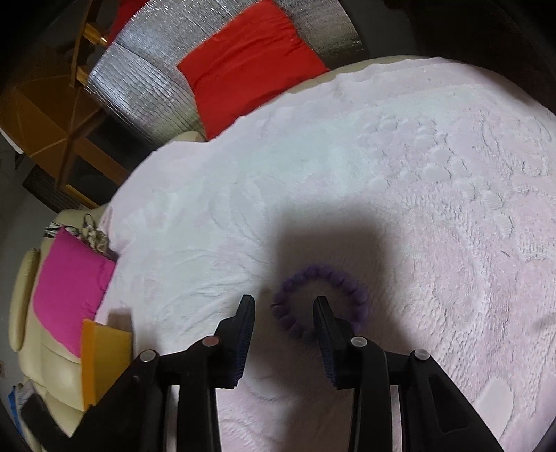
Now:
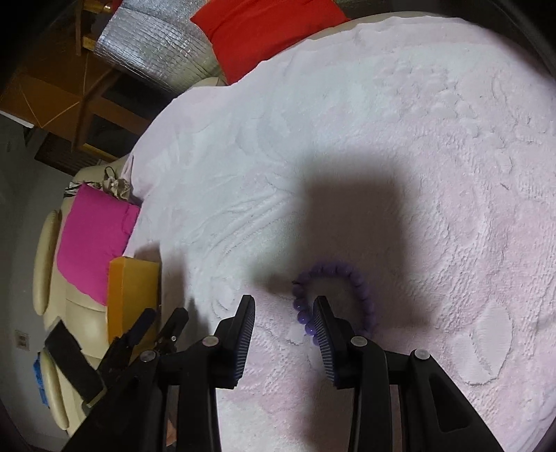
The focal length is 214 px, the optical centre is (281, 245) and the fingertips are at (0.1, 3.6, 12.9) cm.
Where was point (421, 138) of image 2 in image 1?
[413, 210]
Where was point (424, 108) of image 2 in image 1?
[414, 171]
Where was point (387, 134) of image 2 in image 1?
[374, 208]
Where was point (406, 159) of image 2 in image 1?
[397, 238]
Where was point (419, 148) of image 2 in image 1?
[411, 223]
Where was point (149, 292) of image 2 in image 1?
[122, 361]
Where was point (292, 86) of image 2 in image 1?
[269, 148]
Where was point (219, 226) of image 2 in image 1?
[189, 308]
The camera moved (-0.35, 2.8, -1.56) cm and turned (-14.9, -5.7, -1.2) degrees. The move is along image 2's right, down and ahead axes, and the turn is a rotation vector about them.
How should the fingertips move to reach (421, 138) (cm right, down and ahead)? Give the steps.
In image 1: (413, 210)
Lens distortion: too large to triangulate
Estimated depth ≈ 11.9 cm
Right of the camera ≈ 10.4 cm
Down from the camera ≈ -7.9 cm
From the fingertips = (right, down, depth) - fingertips = (10.4, -7.9, 11.9) - (0.1, 3.6, 12.9) = (10.3, -11.5, -1.0) cm
Is that point where the fingertips would close? no
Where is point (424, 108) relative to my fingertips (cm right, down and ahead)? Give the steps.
In image 1: (414, 171)
Lens distortion: too large to triangulate
Estimated depth ≈ 11.9 cm
Right of the camera ≈ 11.8 cm
Down from the camera ≈ -11.3 cm
From the fingertips = (right, down, depth) - fingertips = (11.8, -11.3, 11.9) - (0.1, 3.6, 12.9) = (11.7, -14.9, -1.0) cm
Is that point where the fingertips would close? no
